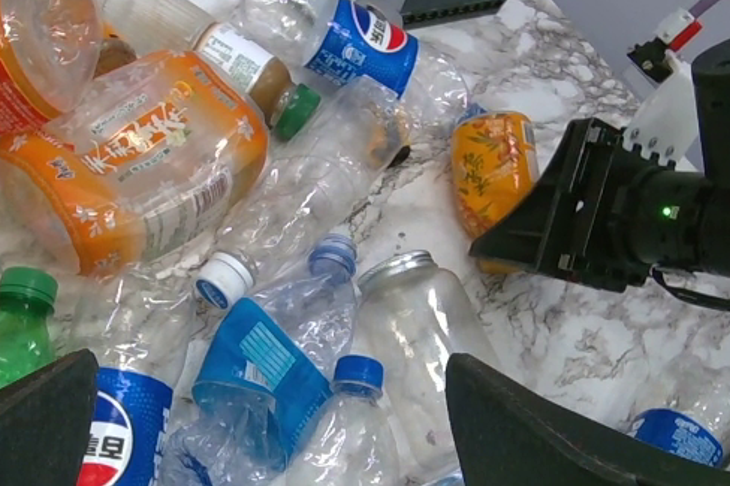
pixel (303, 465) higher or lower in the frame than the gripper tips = Lower
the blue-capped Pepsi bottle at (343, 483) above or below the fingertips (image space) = Below
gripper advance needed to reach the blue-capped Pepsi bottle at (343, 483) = 41 mm
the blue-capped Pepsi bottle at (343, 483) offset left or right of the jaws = Right by 32 mm
